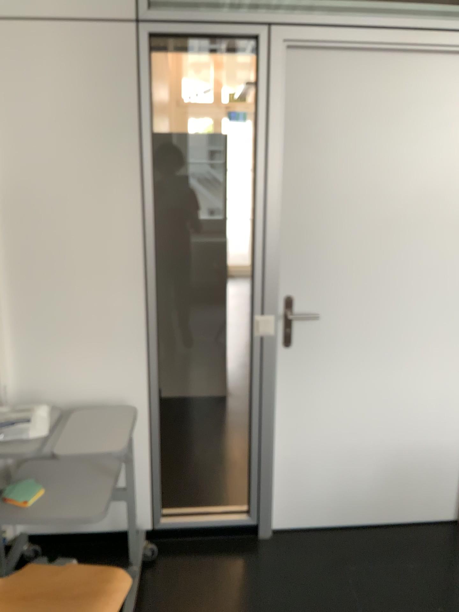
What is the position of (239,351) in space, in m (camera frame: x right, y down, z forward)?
(0.09, 0.42, 4.20)

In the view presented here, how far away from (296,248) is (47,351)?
1.09 m

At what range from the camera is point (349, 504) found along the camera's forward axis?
7.95 ft

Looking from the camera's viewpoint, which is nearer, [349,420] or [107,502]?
[107,502]

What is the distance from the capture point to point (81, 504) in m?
1.76

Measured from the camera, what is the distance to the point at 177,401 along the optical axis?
3783mm

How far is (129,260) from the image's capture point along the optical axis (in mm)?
2043

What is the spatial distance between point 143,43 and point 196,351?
2.36 meters

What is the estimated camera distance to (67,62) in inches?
72.8

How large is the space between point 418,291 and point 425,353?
0.94 feet

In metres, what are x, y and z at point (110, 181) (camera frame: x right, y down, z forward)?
(-0.45, -0.44, 1.96)

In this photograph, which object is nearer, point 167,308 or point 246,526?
point 246,526

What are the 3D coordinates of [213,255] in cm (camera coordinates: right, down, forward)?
(-11, -31, 366)

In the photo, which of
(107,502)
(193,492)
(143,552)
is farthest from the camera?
(193,492)

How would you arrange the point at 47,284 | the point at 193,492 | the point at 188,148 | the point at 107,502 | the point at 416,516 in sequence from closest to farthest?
1. the point at 107,502
2. the point at 47,284
3. the point at 416,516
4. the point at 193,492
5. the point at 188,148

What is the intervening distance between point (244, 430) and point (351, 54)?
2267mm

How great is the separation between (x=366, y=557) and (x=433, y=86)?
6.47 ft

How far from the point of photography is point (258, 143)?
1.99 meters

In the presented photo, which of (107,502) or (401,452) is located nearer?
(107,502)

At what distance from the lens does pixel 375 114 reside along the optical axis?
2020 millimetres

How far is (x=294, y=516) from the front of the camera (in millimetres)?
2410

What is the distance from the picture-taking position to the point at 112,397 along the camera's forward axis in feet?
7.07

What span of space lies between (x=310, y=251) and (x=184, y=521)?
1.36 metres
